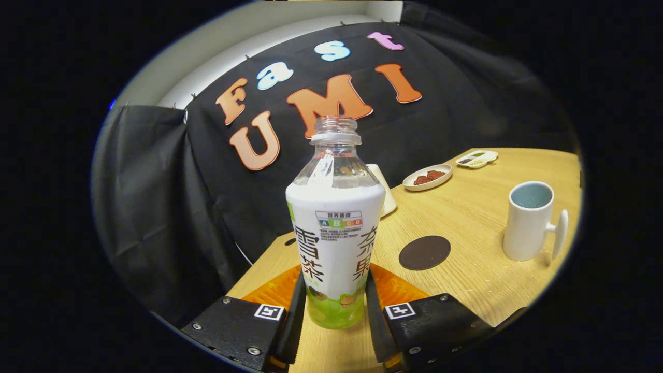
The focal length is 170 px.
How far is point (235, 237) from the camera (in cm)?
84.9
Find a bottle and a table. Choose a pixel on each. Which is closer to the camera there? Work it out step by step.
Bottle: at (333, 232), depth ≈ 8.2 cm
Table: at (466, 217), depth ≈ 27.1 cm
Compare the depths: 8.2 < 27.1
Closer to the camera: bottle
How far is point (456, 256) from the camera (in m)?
0.196
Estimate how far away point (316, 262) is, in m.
0.092
